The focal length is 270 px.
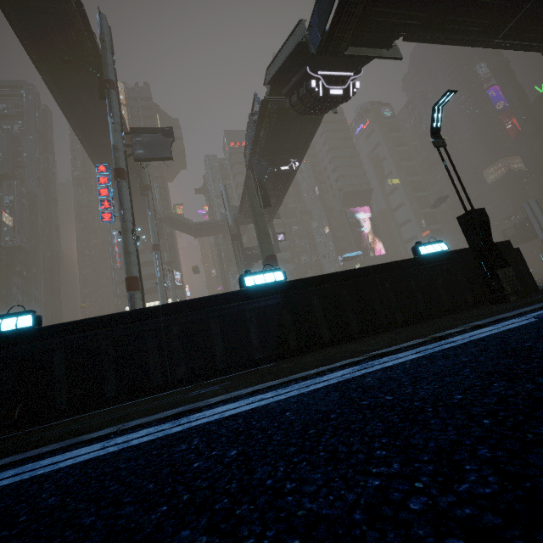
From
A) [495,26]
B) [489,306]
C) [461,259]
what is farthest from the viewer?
[495,26]

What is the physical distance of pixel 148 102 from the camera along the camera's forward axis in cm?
7056

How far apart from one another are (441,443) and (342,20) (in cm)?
1668

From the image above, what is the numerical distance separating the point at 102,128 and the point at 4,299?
157ft

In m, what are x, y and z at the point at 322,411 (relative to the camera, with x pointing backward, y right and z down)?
(-1.89, 0.36, 0.97)

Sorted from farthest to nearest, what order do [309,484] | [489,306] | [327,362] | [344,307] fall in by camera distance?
[489,306] > [344,307] > [327,362] > [309,484]

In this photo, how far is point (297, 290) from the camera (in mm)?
7516

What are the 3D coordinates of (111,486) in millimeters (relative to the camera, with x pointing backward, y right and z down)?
(-1475, -869, 1168)

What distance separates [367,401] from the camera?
6.09 feet

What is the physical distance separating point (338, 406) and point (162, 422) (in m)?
2.09

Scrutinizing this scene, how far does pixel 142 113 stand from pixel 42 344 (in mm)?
80352

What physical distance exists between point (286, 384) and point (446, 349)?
1.88m

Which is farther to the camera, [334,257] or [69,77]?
[334,257]

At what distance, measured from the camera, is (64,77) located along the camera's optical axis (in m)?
26.2

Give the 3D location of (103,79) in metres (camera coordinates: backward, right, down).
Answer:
(-23.55, -14.53, -16.67)

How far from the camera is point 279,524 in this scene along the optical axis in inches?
33.3

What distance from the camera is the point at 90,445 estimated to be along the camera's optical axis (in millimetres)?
2727

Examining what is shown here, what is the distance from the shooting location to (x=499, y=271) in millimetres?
8109

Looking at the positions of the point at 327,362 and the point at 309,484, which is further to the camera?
the point at 327,362

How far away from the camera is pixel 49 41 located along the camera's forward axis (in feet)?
76.4

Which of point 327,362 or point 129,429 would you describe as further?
point 327,362

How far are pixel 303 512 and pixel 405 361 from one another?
7.98ft

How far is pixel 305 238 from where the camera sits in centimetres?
6762
